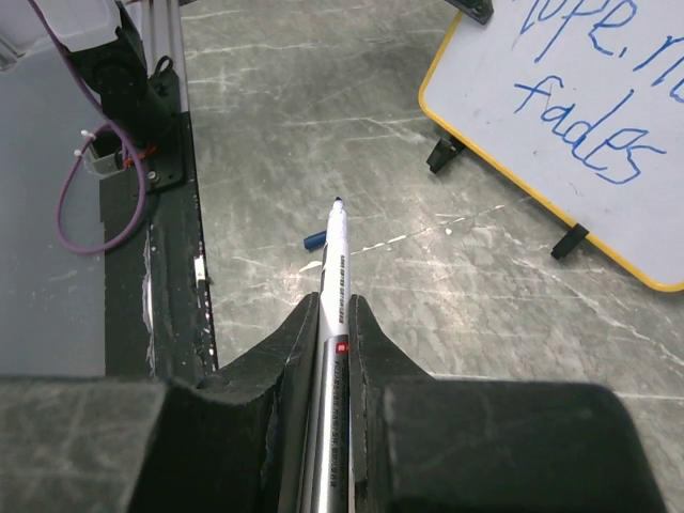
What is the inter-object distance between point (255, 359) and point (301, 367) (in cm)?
1.1

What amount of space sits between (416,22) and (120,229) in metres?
0.451

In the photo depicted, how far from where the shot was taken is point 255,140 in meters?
0.515

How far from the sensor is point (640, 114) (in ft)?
1.097

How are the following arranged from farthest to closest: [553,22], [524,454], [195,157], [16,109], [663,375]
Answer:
1. [16,109]
2. [195,157]
3. [553,22]
4. [663,375]
5. [524,454]

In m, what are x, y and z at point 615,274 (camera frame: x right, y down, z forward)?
(0.237, 0.018, 0.373)

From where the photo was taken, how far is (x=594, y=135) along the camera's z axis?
355mm

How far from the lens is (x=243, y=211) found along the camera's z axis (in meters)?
0.476

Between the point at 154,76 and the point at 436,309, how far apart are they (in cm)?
49.8

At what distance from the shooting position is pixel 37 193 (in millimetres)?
545

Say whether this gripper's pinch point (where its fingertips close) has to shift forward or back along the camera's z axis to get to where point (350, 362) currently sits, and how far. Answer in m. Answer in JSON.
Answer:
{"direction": "back", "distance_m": 0.041}

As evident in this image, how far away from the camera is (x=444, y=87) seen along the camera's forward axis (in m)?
0.425

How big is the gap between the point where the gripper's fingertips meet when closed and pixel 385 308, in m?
0.256

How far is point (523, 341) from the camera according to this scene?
36.5 cm

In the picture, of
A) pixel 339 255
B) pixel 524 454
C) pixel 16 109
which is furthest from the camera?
pixel 16 109

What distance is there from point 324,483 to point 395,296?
0.313 meters

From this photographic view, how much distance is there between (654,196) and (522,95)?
0.141 metres

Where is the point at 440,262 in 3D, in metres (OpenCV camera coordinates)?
(0.088, 0.008, 0.408)

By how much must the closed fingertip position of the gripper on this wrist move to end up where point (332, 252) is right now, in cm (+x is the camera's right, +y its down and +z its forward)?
(-0.1, -1.9, 0.1)

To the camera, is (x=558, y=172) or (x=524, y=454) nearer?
(x=524, y=454)

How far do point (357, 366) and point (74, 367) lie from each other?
1.506 feet

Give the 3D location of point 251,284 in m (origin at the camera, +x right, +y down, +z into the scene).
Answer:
(-0.102, 0.032, 0.437)

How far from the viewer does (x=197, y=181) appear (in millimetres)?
510

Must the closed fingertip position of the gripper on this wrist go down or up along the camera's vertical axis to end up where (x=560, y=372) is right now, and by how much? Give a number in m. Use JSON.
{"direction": "down", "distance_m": 0.081}

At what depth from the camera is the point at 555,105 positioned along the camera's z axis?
369 mm

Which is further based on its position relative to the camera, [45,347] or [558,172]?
[45,347]

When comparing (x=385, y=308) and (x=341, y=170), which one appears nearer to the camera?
(x=385, y=308)
